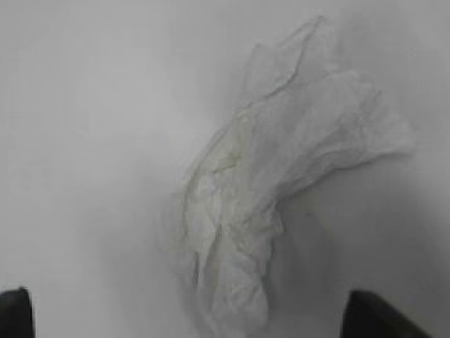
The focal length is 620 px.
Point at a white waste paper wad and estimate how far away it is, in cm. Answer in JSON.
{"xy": [307, 120], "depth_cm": 23.5}
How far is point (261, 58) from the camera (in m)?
0.242
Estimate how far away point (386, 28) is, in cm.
24.9
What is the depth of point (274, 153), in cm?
23.6
